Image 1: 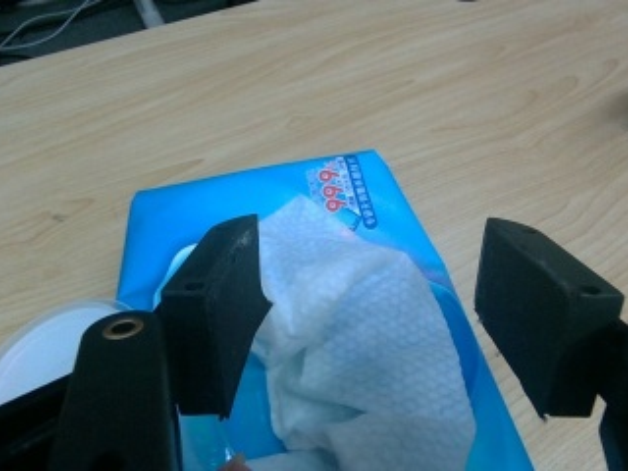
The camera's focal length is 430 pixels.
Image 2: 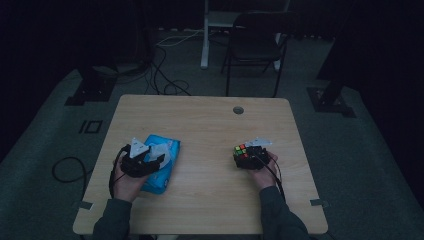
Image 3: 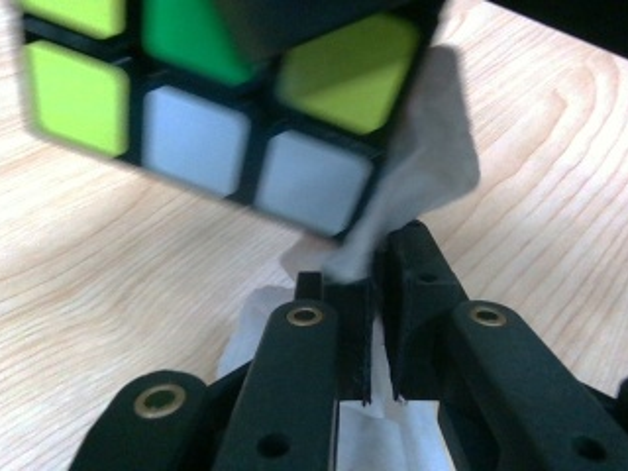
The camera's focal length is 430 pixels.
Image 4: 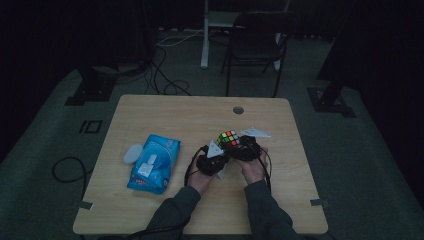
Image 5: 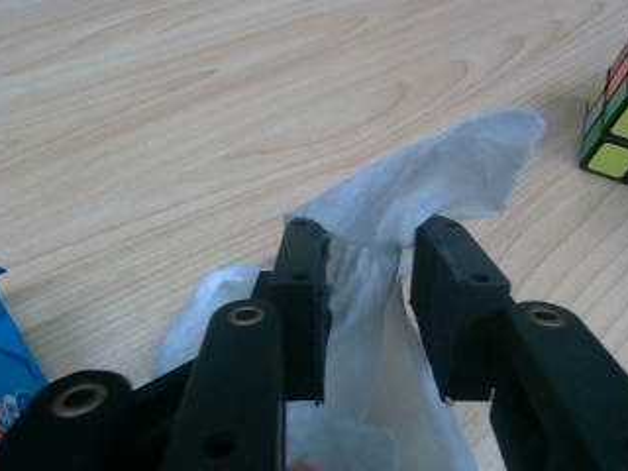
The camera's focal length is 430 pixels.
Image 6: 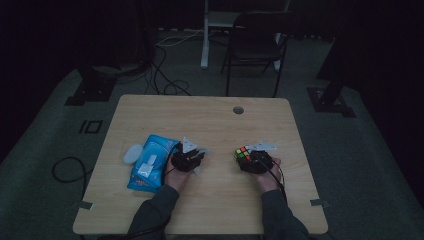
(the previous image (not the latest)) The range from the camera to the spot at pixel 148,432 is 6.2 cm.
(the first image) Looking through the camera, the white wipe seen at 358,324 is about 13.4 cm away.
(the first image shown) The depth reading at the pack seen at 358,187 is 18.3 cm.
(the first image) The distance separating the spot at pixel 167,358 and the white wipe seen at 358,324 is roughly 7.8 cm.
